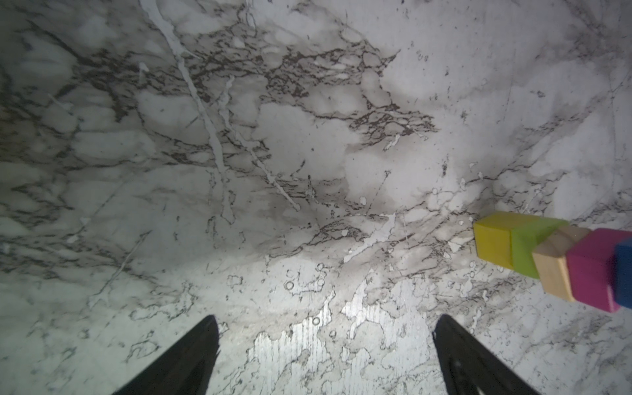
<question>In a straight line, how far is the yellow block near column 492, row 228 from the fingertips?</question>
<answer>Roughly 147 millimetres.</answer>
